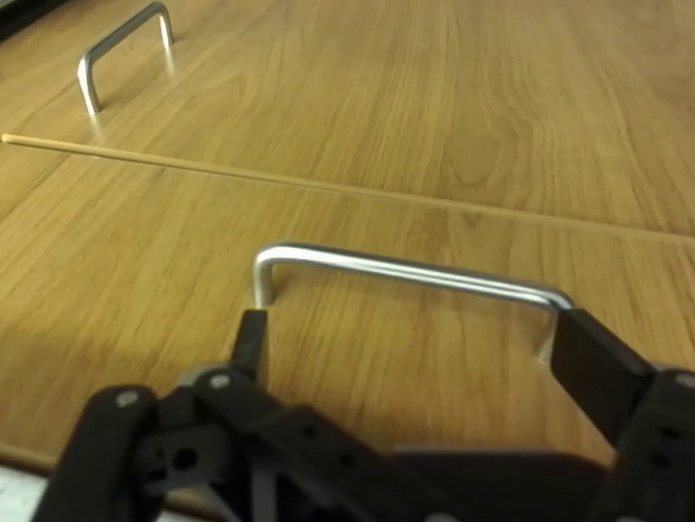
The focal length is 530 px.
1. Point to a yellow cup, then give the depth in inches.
not in view
